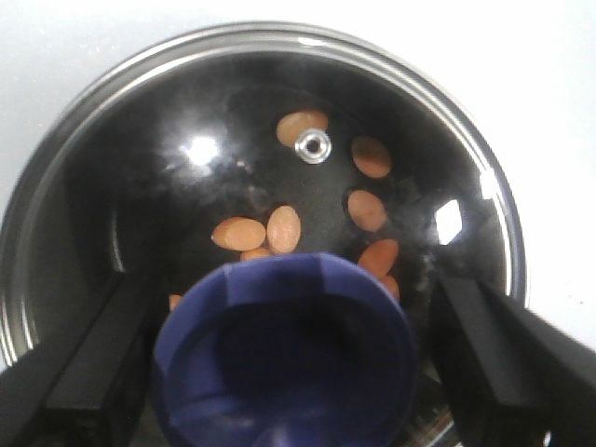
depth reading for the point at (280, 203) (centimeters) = 22
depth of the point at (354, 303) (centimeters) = 9
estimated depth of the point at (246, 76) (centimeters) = 14
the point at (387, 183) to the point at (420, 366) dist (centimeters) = 13
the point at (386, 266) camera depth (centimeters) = 23
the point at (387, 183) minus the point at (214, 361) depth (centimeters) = 12
